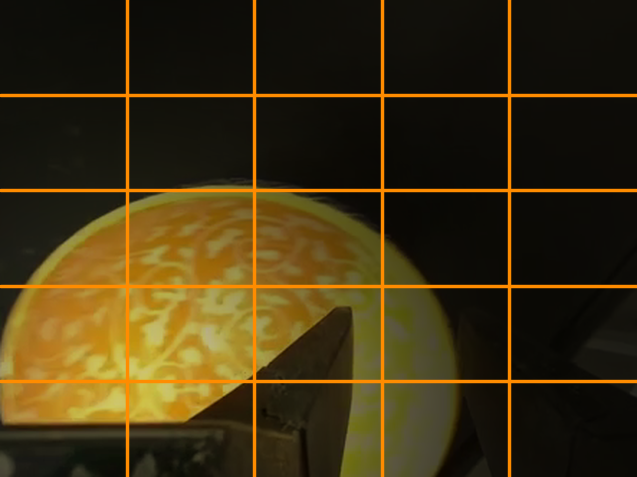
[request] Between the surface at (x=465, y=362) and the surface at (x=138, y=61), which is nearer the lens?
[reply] the surface at (x=465, y=362)
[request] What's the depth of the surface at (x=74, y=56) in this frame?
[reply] 160 millimeters
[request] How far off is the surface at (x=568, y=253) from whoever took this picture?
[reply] 168 millimeters
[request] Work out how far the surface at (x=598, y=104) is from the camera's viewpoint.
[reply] 154 millimeters
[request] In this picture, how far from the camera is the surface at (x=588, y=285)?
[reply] 171 millimeters
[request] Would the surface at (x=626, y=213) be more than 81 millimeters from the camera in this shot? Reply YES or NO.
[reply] YES
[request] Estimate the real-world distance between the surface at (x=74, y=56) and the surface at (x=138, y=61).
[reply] 21 millimeters
